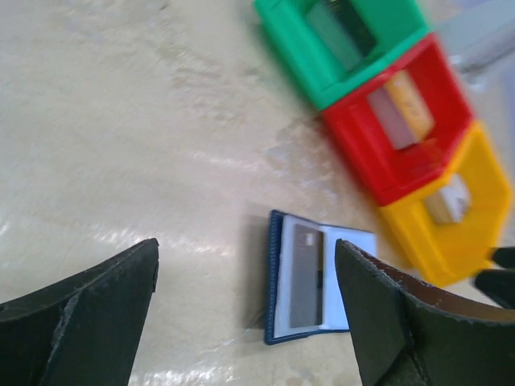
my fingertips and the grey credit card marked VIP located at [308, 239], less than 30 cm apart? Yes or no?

Yes.

